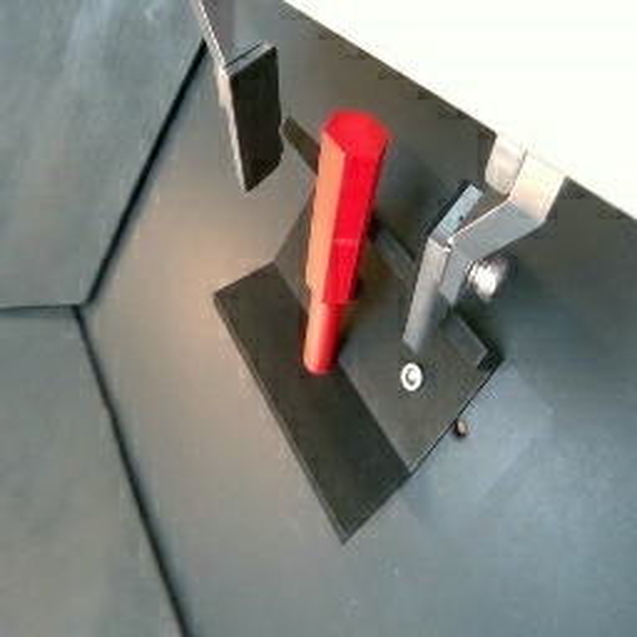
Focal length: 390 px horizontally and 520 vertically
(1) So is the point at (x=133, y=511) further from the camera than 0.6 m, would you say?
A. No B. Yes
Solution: A.
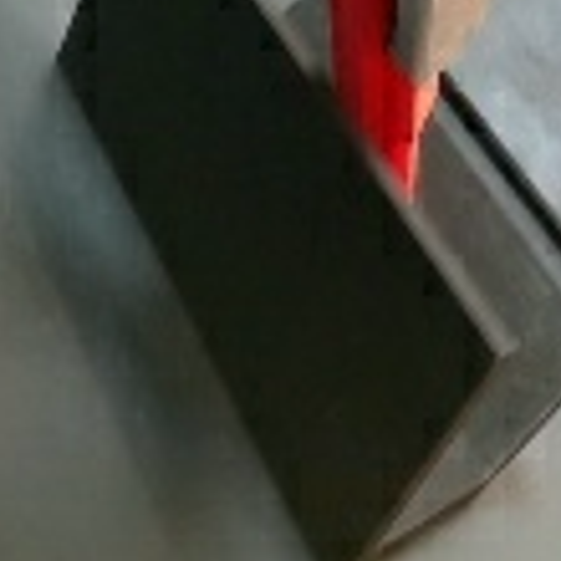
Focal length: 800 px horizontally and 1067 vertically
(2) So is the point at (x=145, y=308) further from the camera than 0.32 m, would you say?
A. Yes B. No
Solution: B.
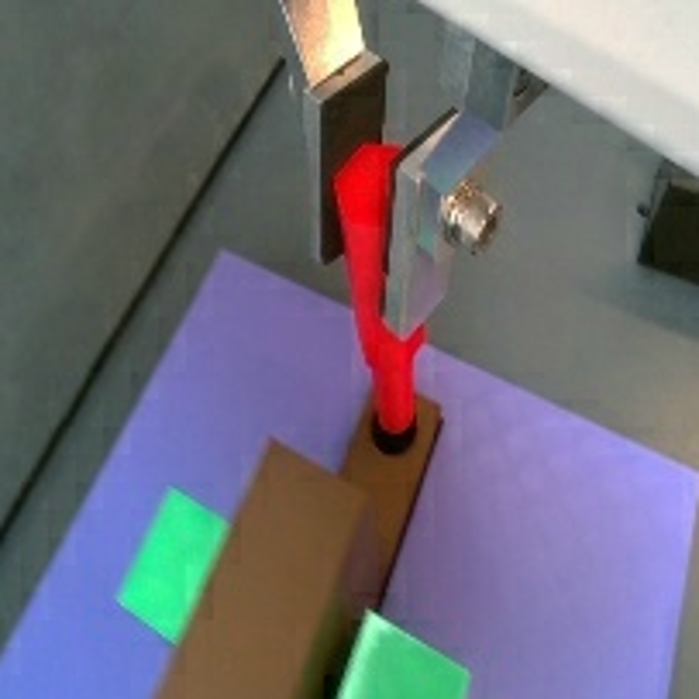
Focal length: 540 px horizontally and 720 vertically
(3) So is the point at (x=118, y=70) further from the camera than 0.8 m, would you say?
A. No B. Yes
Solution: A.
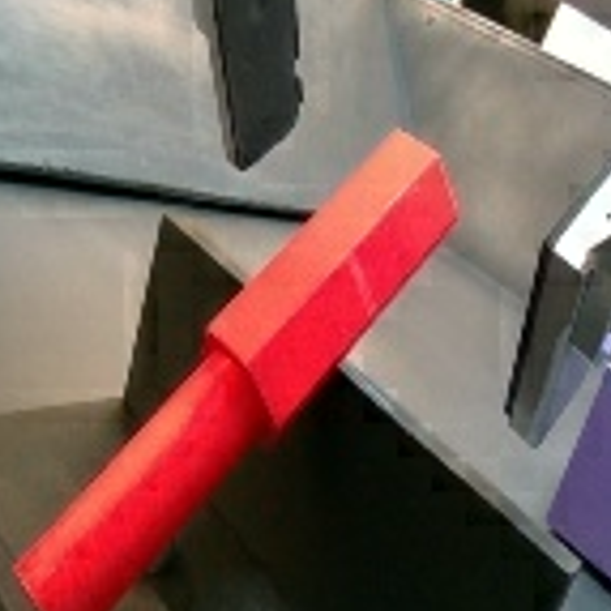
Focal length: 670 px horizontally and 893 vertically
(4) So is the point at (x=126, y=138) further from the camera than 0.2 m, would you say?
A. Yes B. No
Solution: A.
